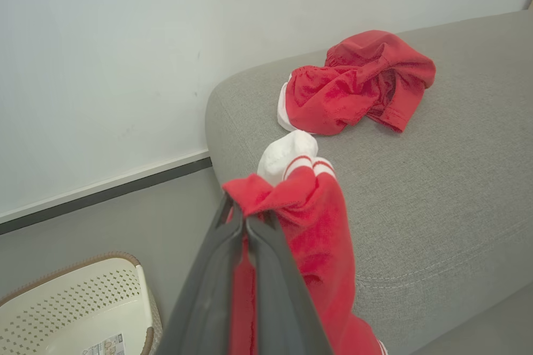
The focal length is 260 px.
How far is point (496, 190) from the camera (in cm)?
27.0
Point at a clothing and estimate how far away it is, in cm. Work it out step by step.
Position in the image: (372, 81)
Edge pixels: (283, 85), (433, 79)
Span in pixels = √((433 - 283)² + (85 - 79)²) = 150 px
True span ≈ 18.7 cm
Distance from the camera = focal length · true span / span in pixels = 260 · 18.7 / 150 = 32.4 cm
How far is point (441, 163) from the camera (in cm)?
29.3
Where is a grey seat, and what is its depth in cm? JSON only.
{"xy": [469, 188], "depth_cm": 27.2}
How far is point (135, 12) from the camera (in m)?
0.526
